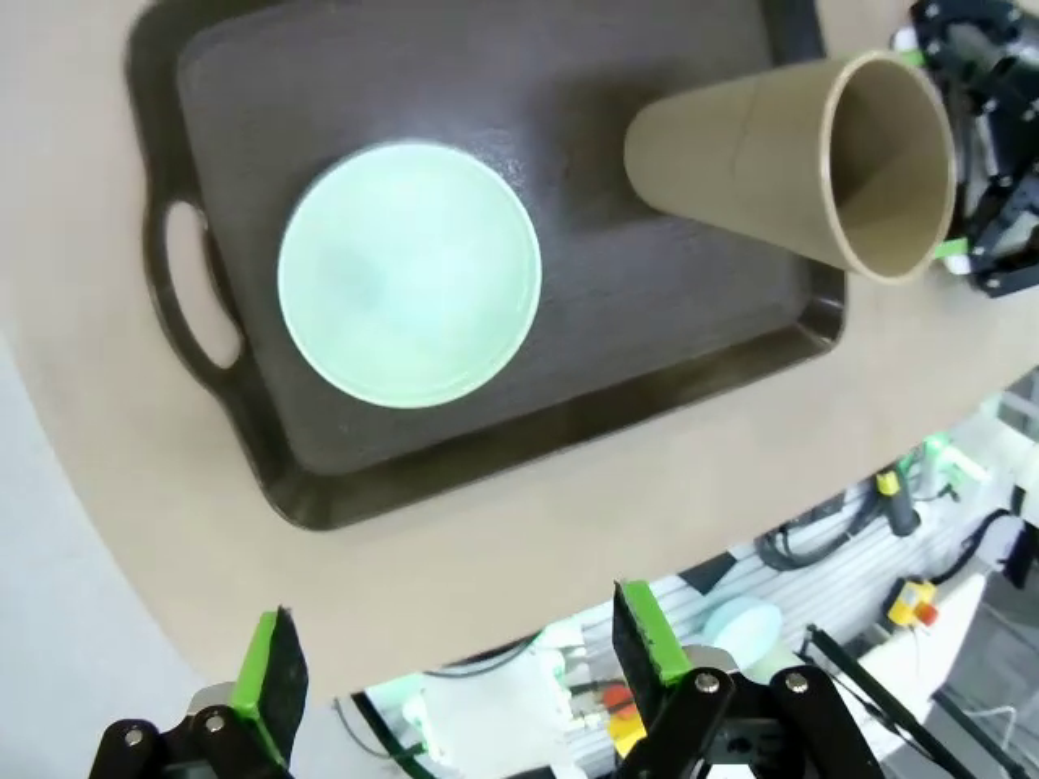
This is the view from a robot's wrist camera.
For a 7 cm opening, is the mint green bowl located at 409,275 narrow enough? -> No
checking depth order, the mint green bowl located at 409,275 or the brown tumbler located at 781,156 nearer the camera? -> brown tumbler
